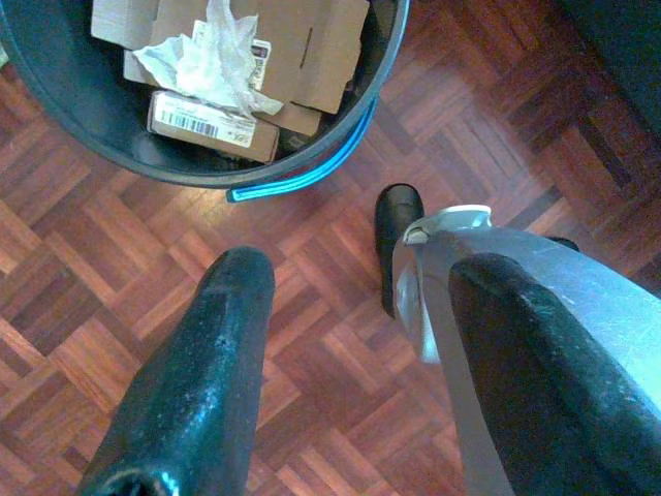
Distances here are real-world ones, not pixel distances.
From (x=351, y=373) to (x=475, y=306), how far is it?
0.58 meters

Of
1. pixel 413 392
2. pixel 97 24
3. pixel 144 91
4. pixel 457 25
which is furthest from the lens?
pixel 413 392

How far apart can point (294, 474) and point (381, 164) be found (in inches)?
20.01

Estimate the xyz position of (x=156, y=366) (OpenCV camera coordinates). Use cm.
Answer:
(-2.6, 1.7, 6.1)

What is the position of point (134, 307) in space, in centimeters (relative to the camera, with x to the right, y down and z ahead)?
(-29.5, 8.7, 62.0)

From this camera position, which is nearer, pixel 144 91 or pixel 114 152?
pixel 114 152

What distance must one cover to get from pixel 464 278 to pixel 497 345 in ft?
0.07

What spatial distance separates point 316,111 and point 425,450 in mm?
549

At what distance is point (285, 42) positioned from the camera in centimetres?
42.5

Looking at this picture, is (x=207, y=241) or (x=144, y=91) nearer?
(x=144, y=91)

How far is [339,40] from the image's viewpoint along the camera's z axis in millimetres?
408

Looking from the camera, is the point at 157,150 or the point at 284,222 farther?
the point at 284,222

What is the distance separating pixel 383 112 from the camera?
589mm

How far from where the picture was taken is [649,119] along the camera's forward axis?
0.58 m

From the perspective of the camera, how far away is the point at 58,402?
63.6cm

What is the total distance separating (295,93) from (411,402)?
490 mm

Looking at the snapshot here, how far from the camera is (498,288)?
8.0 cm

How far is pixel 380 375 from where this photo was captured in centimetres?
64.5

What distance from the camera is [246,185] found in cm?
31.3

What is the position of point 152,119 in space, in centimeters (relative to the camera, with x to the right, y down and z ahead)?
(-17.6, -12.8, 40.6)

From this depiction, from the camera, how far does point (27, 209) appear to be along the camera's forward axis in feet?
1.95

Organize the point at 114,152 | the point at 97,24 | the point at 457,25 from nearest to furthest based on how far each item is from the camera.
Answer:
the point at 114,152, the point at 97,24, the point at 457,25
